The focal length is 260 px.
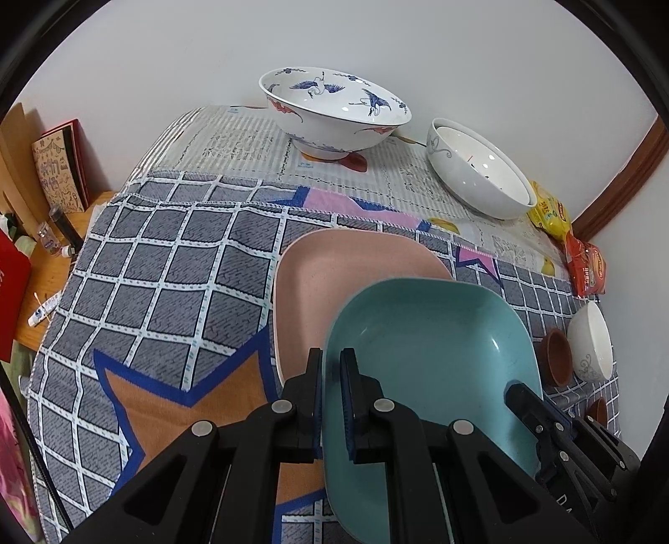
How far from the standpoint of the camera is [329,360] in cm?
11.5

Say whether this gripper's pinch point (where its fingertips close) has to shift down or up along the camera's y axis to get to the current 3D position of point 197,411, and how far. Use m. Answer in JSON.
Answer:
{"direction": "down", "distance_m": 0.034}

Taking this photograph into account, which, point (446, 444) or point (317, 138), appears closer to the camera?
point (446, 444)

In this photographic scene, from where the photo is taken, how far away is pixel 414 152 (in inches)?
13.95

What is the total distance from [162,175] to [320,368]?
254mm

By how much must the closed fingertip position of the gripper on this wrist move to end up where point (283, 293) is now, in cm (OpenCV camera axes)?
(-3.0, -3.4, 3.2)

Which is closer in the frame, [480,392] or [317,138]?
[480,392]

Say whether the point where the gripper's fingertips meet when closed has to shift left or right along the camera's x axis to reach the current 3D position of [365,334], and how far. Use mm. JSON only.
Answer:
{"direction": "right", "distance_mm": 20}

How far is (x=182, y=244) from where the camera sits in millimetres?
176

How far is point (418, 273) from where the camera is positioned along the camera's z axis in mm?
203

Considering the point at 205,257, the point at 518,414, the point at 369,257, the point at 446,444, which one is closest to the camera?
the point at 446,444

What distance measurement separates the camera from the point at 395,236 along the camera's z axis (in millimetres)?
201

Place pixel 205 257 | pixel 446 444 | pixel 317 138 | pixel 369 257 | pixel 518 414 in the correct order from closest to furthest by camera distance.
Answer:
1. pixel 446 444
2. pixel 518 414
3. pixel 205 257
4. pixel 369 257
5. pixel 317 138

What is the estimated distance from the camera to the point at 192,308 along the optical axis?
0.497ft

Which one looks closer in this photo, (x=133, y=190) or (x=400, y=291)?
(x=400, y=291)

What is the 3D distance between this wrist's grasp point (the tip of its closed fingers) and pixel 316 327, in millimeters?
47

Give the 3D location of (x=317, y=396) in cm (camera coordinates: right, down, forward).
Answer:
(-0.5, 3.7, 8.6)

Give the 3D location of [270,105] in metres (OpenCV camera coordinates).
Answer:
(-0.061, -0.191, 0.210)

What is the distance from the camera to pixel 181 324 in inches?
5.69

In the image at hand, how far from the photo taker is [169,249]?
174 millimetres

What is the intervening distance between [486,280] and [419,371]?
7.04 inches

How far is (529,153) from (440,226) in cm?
36.9

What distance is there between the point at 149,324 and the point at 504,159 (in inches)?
20.92

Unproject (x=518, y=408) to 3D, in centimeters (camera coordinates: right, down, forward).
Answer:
(11.7, 7.3, 11.6)

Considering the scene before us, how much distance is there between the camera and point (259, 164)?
0.822 feet

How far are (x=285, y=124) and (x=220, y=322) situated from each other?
0.20m

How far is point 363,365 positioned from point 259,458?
88mm
